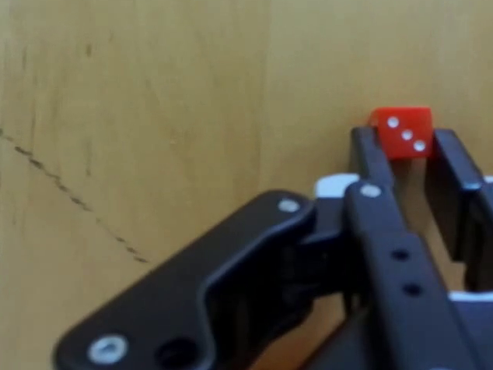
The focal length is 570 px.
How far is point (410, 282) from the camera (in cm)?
9.0
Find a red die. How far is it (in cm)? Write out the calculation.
Pixel: (404, 131)
Edges: (376, 133), (432, 133)
Apparent size = 432 - 376 = 56 px
Real size: about 1.6 cm
Depth = focal length * real size / apparent size = 570 * 1.6 / 56 = 16.3 cm
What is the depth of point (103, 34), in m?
0.17
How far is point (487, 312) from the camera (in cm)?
9.3
